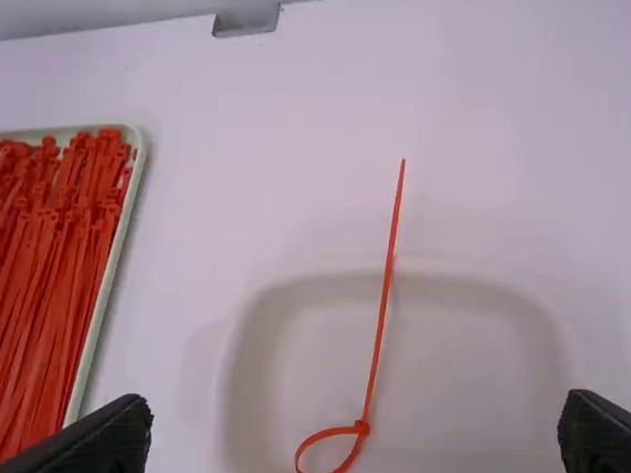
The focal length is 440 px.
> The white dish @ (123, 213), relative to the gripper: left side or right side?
left
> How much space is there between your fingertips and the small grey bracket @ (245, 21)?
16 in
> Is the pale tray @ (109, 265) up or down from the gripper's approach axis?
down
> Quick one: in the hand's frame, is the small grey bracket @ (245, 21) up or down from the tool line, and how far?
4 in up
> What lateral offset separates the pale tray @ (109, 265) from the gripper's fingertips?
7 in left
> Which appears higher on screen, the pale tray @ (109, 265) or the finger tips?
the pale tray @ (109, 265)
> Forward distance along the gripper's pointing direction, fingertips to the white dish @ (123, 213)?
10 in
